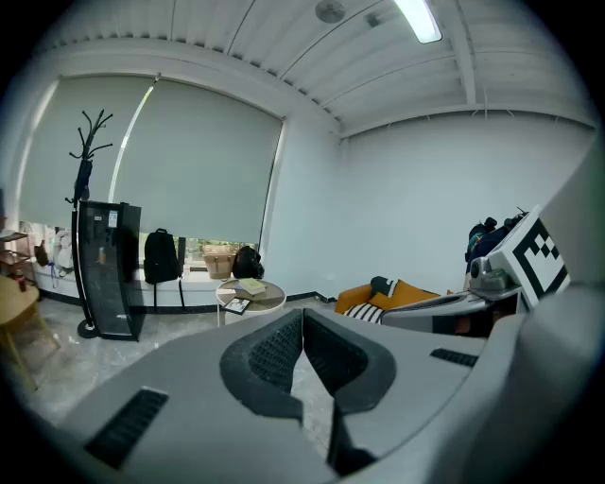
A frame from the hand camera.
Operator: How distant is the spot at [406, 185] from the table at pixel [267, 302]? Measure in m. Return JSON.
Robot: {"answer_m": 2.07}
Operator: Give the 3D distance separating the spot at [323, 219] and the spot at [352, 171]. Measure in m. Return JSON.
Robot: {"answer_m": 0.94}
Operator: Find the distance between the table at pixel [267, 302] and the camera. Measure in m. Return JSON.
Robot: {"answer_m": 1.10}
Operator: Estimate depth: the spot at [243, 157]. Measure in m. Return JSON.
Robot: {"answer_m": 1.60}
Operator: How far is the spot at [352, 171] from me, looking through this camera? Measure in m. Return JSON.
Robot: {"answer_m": 2.15}
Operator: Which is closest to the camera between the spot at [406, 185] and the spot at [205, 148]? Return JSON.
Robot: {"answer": "spot at [205, 148]"}
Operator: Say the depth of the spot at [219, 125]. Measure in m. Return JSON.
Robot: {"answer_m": 1.33}
